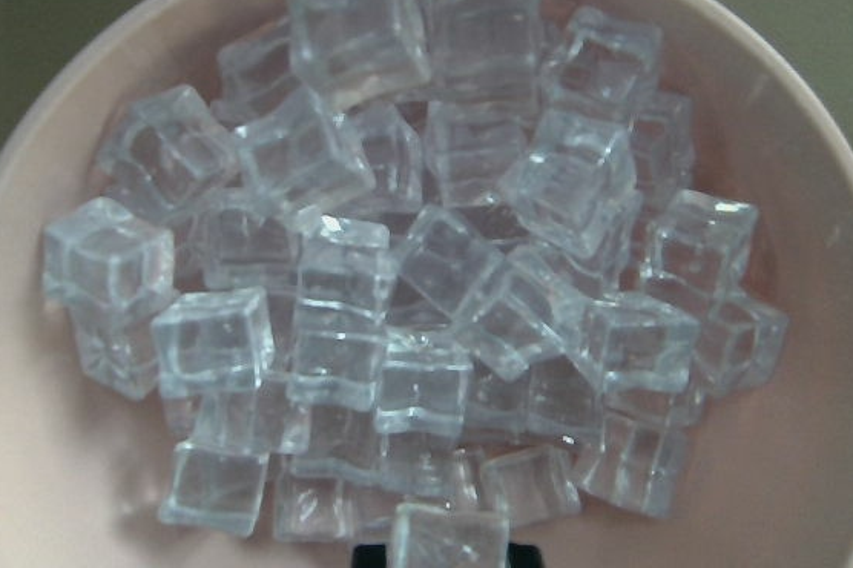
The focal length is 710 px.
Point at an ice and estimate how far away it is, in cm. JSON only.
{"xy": [356, 23], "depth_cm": 14.4}
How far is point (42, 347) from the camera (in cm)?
17.3
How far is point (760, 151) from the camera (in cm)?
16.2
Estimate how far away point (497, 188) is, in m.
0.168
